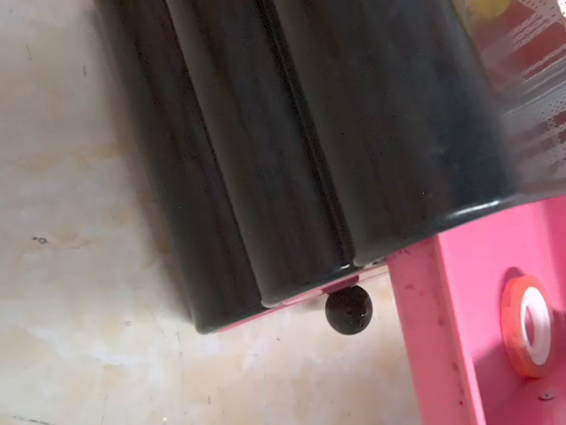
Between pixel (289, 253) and pixel (208, 280), what's closest to the camera? Pixel (289, 253) is in front.
Between pixel (497, 331) and pixel (455, 1), what's closest to the camera? Pixel (455, 1) is in front.
Could you estimate how far pixel (380, 22) is from the camera, in centimeters? Roughly is fine. I'd estimate 14 centimetres.
Need depth of pixel (410, 82) from the camera. Measure in centimeters. Roughly is fine. About 14 centimetres from the camera.
